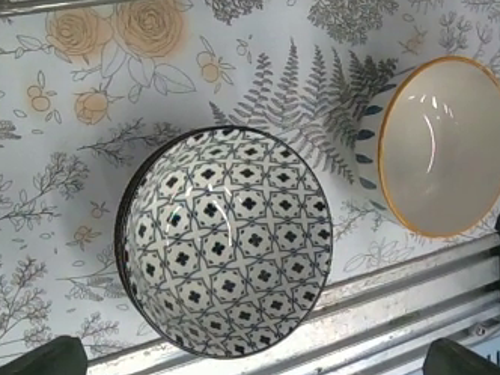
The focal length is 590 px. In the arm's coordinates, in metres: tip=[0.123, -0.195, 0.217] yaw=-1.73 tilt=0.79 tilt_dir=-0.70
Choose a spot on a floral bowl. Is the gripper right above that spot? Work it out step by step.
Floral bowl: pixel (222, 246)
Spot straight below the gripper: (120, 258)
Offset right in the picture ≈ 0.070 m
Offset up in the picture ≈ -0.007 m (as if seen from straight overhead; perspective puts the point's pixel above the landing spot)
Picture right, in the arm's axes = (cos(yaw), sin(yaw)) = (cos(-1.73), sin(-1.73)) = (-0.159, -0.987)
Picture up, in the arm's axes = (-sin(yaw), cos(yaw)) = (0.987, -0.159)
Move = offset right * picture right + offset up * picture up = 0.070 * (-0.159, -0.987) + (-0.007) * (0.987, -0.159) = (-0.018, -0.068) m
Target = tip + move = (0.123, -0.195) + (-0.018, -0.068) = (0.105, -0.263) m
Length of the move = sqrt((-0.018)^2 + (-0.068)^2) = 0.070 m
Lined up (within 0.02 m)? 0.070 >= 0.02, so no
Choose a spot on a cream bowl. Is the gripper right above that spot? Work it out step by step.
Cream bowl: pixel (435, 136)
Spot straight below the gripper: (120, 258)
Offset right in the picture ≈ 0.250 m
Offset up in the picture ≈ 0.056 m
Picture right, in the arm's axes = (cos(yaw), sin(yaw)) = (cos(-1.73), sin(-1.73)) = (-0.159, -0.987)
Picture up, in the arm's axes = (-sin(yaw), cos(yaw)) = (0.987, -0.159)
Move = offset right * picture right + offset up * picture up = 0.250 * (-0.159, -0.987) + 0.056 * (0.987, -0.159) = (0.016, -0.256) m
Target = tip + move = (0.123, -0.195) + (0.016, -0.256) = (0.139, -0.451) m
Length of the move = sqrt(0.016^2 + (-0.256)^2) = 0.256 m
Lined up (within 0.02 m)? 0.256 >= 0.02, so no
